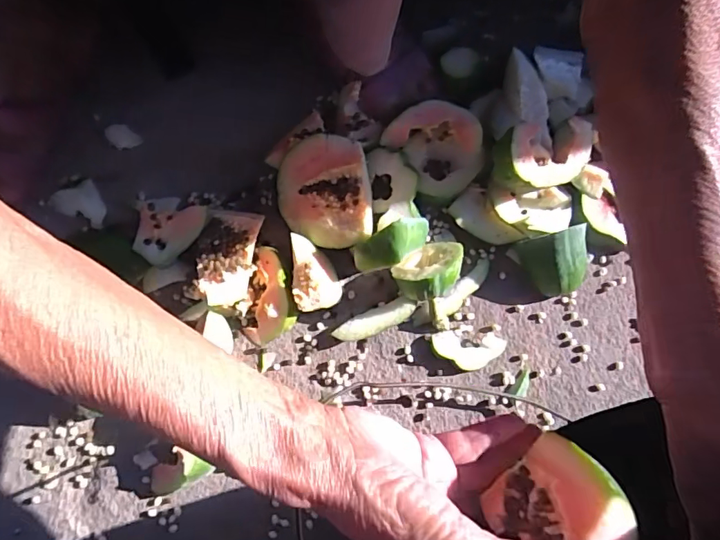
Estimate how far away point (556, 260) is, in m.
0.437
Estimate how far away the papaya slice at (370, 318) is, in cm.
46.3
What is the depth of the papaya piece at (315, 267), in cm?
45.7
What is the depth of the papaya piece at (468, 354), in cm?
45.9
